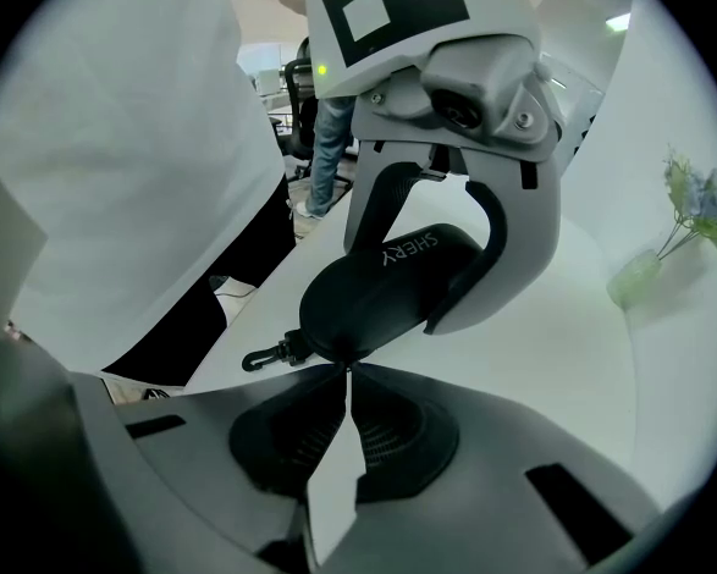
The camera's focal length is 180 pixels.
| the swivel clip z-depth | 13.5 cm |
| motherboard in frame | No |
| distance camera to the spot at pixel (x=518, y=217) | 7.0 cm |
